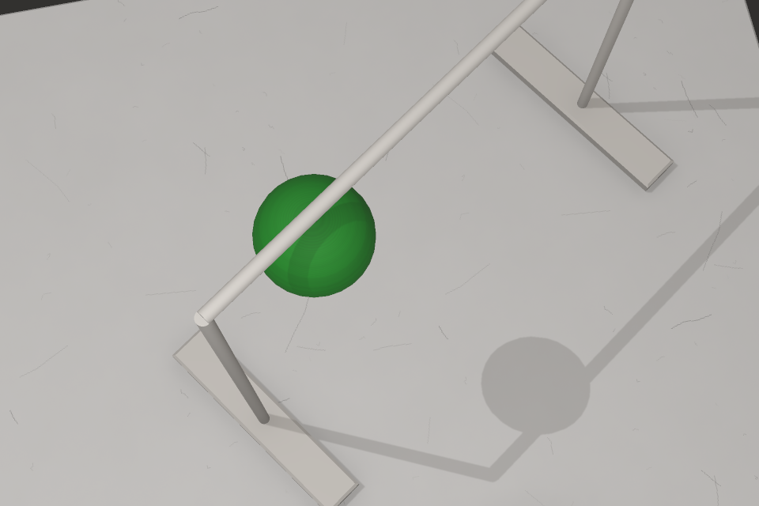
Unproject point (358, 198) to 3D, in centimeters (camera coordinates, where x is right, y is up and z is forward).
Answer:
(-1.0, 2.6, 60.9)

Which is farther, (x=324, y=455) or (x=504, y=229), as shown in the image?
(x=504, y=229)

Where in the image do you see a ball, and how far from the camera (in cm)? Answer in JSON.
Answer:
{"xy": [322, 244], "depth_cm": 59.0}

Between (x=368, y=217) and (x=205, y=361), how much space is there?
1.080 feet

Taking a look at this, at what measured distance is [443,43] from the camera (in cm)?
97.9

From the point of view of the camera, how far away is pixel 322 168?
3.122ft

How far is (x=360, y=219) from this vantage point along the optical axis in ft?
1.97

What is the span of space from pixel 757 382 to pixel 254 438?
36.6cm

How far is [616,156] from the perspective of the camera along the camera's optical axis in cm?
94.3

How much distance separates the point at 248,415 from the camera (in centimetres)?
89.0

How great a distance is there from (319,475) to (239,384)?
0.596 feet

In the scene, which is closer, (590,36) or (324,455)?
(324,455)

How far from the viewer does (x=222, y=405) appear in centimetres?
89.3

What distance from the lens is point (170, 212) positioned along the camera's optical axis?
3.089 feet

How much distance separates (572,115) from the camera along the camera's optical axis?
951mm

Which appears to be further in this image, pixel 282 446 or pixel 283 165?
pixel 283 165

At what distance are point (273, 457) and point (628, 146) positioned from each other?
350 mm

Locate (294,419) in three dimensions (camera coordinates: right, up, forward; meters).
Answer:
(-0.060, -0.118, 0.891)
